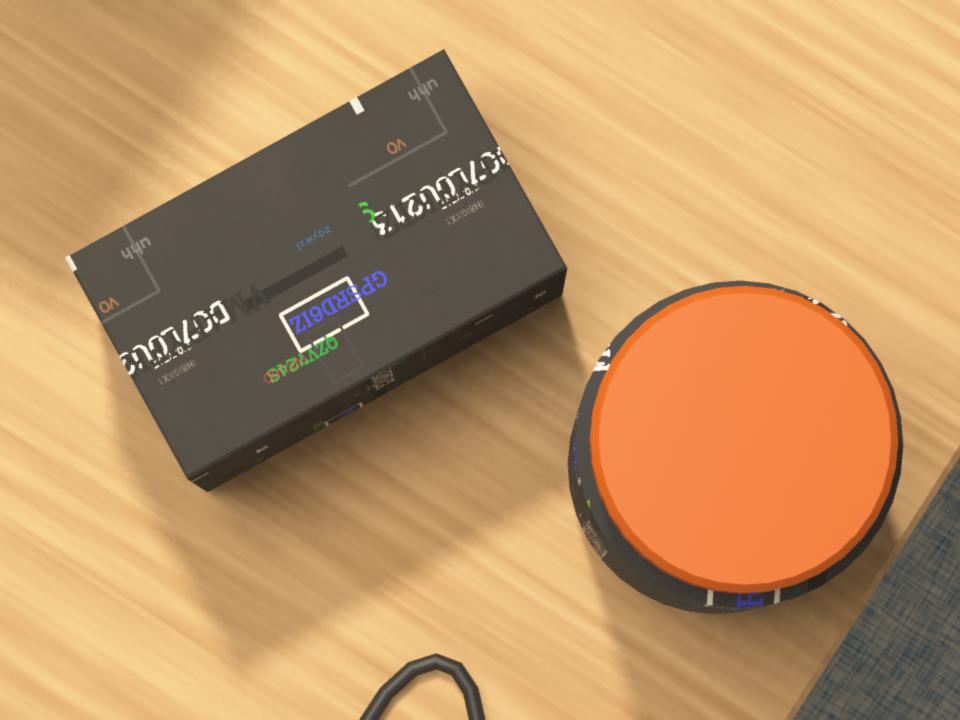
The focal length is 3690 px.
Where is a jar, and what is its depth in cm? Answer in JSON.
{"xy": [734, 448], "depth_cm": 92.1}
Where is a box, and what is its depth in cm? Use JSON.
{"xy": [320, 272], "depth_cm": 97.9}
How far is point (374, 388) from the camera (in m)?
1.014
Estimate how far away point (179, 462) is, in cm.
97.5
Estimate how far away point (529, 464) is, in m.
1.047
